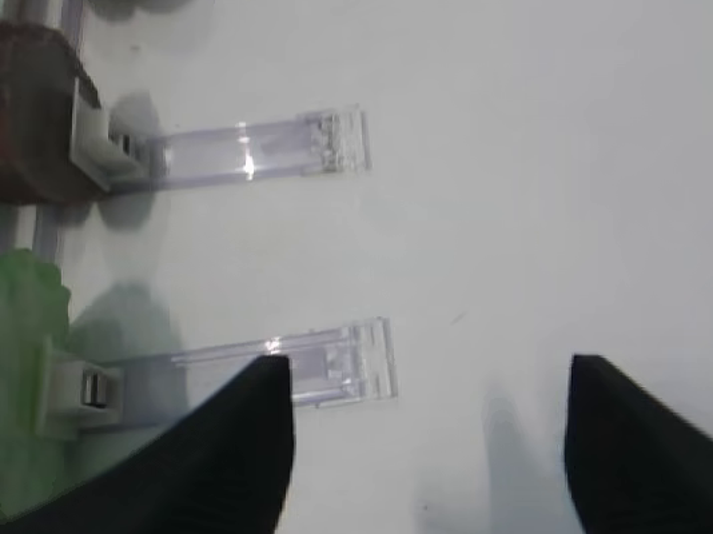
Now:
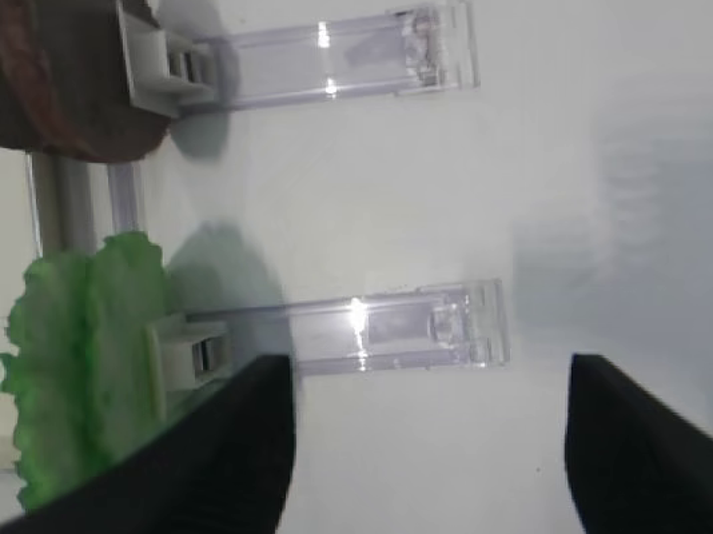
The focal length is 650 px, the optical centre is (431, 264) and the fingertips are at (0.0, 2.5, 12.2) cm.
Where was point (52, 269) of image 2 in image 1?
out of view
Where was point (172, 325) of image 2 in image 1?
[68, 355]
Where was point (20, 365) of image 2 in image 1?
out of view
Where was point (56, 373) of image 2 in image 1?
out of view
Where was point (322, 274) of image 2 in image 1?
[223, 323]
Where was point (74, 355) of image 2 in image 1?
out of view
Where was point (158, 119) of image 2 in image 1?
[90, 183]
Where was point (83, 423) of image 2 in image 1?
out of view
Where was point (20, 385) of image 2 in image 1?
out of view
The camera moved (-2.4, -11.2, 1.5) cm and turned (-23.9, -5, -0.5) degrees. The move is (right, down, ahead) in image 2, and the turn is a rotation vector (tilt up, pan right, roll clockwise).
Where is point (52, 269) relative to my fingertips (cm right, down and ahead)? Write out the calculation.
Match in image 1: out of view, so can't triangulate
Estimated depth ~ 22.0 cm
Right of the camera = (x - centre x) * depth / focal length = (52 - 431) * 22.0 / 650 = -12.8 cm
Down from the camera = (y - centre y) * depth / focal length = (269 - 264) * 22.0 / 650 = 0.2 cm
From the fingertips = (right, down, depth) - fingertips = (-12.8, 0.2, 22.0) - (0.0, 2.5, 12.2) = (-12.8, -2.3, 9.8) cm
Between the fingers? no
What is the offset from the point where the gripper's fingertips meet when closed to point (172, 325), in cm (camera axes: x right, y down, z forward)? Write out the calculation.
Match in image 1: (68, 355)
Lens distortion: small
With the camera's turn undone = (68, 355) rotated by (23.9, 5, 0.5) degrees = (130, 77)
Disparity in y = 77 - 325 = -248 px
Pixels from centre = 77 - 264 = -187 px
Depth = (focal length * move down - pixels from centre * move ahead) / disparity = (650 * (-11.2) - (-187) * 1.5) / (-248) = (-7280 - (-280.5)) / (-248) = -6999.5 / (-248) = 28.2 cm
Right of the camera = (x - centre x) * depth / focal length = (172 - 431) * 28.2 / 650 = -11.2 cm
Down from the camera = (y - centre y) * depth / focal length = (325 - 264) * 28.2 / 650 = 2.6 cm
From the fingertips = (right, down, depth) - fingertips = (-11.2, 2.6, 28.2) - (0.0, 2.5, 12.2) = (-11.2, 0.1, 16.0) cm
Between the fingers? no
